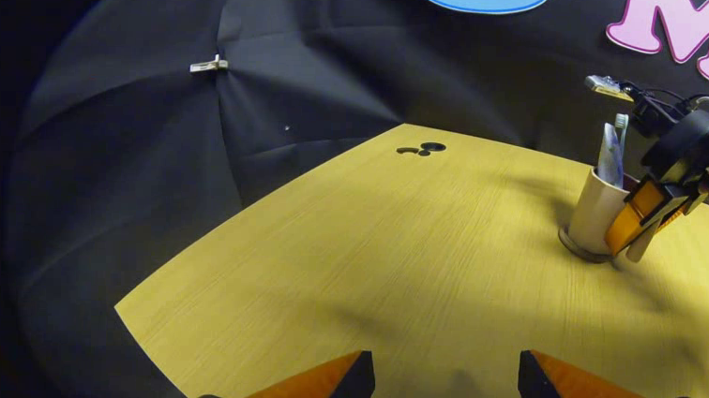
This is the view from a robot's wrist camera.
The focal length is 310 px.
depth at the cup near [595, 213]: 260 millimeters.
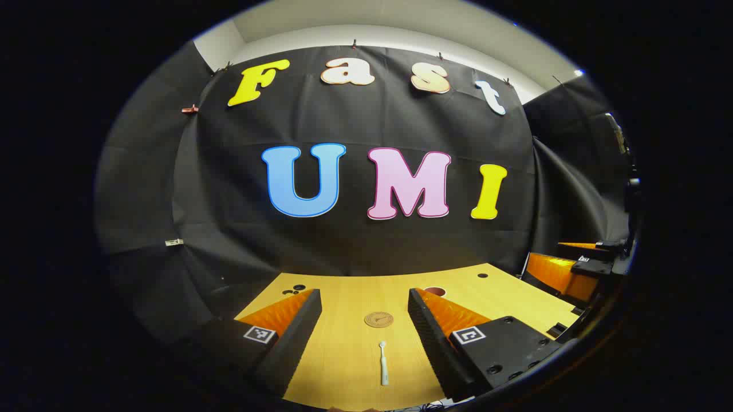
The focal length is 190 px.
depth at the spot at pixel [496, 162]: 719 millimeters.
